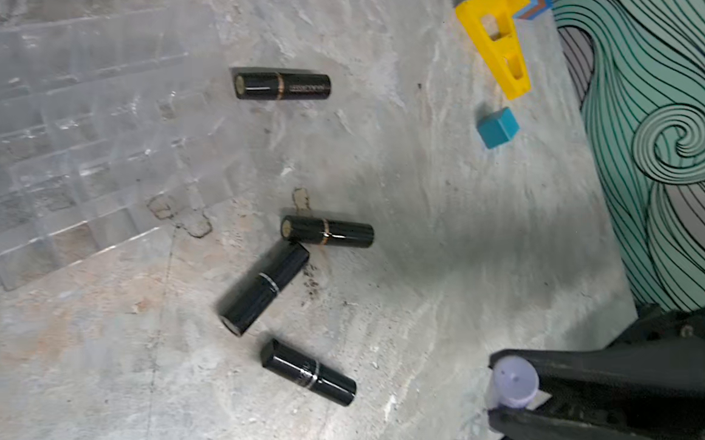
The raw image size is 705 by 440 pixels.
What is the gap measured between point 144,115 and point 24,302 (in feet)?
0.422

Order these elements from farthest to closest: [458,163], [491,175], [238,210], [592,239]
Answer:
[592,239] > [491,175] > [458,163] > [238,210]

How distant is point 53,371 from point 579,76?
0.793 meters

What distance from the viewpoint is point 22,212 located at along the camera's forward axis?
0.222m

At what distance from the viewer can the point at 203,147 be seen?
29.2 centimetres

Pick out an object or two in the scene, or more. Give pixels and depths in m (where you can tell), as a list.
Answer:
- clear gridded organizer [59,141]
- pale lavender tube [513,381]: 0.191 m

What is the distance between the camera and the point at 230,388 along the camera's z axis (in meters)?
0.270

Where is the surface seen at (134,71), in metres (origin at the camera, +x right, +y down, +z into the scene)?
(-0.149, -0.094, 0.273)

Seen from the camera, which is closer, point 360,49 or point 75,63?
point 75,63

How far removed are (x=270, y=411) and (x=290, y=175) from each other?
16.8 centimetres

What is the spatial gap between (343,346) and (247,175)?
0.487 feet

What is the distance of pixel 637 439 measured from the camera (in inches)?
6.24

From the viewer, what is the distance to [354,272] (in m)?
0.349

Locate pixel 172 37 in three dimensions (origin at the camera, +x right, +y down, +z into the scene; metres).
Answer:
(-0.132, -0.124, 0.295)

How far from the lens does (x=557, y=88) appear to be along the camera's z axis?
2.036ft

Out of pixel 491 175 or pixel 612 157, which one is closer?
pixel 491 175

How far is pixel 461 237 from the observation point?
1.435 ft

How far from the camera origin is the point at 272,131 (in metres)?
0.330
